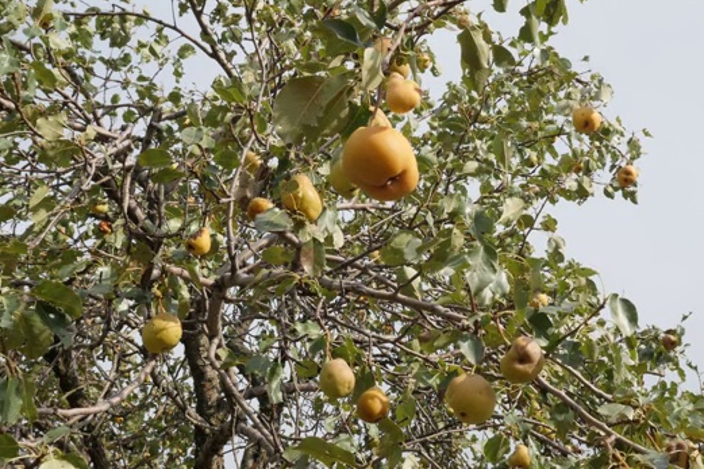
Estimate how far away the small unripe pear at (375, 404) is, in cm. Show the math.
Endpoints: (373, 386), (373, 423)
Real size ≈ 11.6 cm
Size in the image = 423 - 386 = 37 px
Focal length ≈ 720 px
Depth = focal length · real size / size in the image = 720 · 11.6 / 37 = 225.7 cm
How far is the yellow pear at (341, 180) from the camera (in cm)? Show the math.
Endpoints: (332, 163), (352, 198)
Real size ≈ 11.2 cm
Size in the image = √((352 - 332)² + (198 - 163)²) = 40 px
Depth = focal length · real size / size in the image = 720 · 11.2 / 40 = 201.6 cm
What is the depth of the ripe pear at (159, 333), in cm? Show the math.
Endpoints: (162, 312), (162, 353)
Real size ≈ 15.4 cm
Size in the image = 353 - 312 = 41 px
Depth = focal length · real size / size in the image = 720 · 15.4 / 41 = 270.4 cm
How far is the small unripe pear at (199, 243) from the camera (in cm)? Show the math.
Endpoints: (188, 250), (210, 230)
Real size ≈ 11.7 cm
Size in the image = √((210 - 188)² + (250 - 230)²) = 30 px
Depth = focal length · real size / size in the image = 720 · 11.7 / 30 = 280.8 cm
